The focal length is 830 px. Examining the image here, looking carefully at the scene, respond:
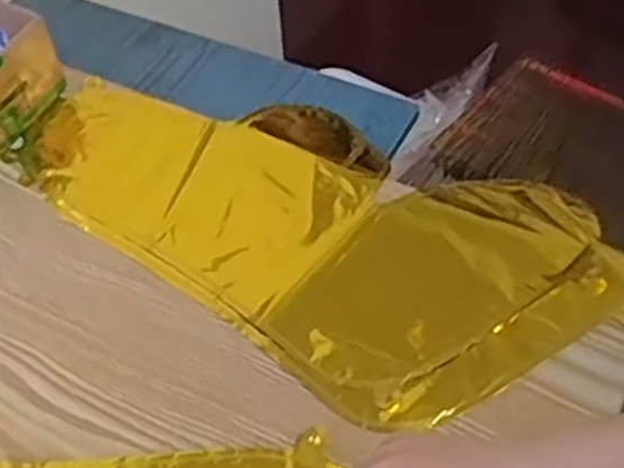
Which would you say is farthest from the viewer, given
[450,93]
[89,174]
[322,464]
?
[450,93]

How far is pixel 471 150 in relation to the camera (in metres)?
0.933

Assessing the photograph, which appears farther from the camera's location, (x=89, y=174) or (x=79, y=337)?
(x=89, y=174)

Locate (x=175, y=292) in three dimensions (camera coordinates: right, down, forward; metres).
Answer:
(-0.089, 0.038, 0.538)

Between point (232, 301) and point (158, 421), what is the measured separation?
0.091 m

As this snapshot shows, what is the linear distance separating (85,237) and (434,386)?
0.259 metres

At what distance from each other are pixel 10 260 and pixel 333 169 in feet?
0.769

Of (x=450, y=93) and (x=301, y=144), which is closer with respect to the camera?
(x=301, y=144)

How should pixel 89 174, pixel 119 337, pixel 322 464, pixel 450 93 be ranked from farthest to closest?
pixel 450 93, pixel 89 174, pixel 119 337, pixel 322 464

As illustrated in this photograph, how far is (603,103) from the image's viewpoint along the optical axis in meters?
1.026

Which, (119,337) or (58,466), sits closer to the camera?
(58,466)

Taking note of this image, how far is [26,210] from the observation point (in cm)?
58.9

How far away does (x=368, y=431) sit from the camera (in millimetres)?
471

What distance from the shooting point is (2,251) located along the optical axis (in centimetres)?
56.7

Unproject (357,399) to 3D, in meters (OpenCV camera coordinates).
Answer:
(0.026, 0.097, 0.484)

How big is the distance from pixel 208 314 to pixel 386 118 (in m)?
0.237

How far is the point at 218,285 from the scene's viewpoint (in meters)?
0.537

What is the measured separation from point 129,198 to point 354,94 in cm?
20.7

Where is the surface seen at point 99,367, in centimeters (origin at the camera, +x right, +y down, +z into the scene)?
(-13.1, 8.2, 50.5)

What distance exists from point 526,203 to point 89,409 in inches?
12.32

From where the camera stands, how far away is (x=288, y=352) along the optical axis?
19.96 inches

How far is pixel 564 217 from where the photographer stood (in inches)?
22.33

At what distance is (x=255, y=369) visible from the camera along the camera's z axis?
50.1cm
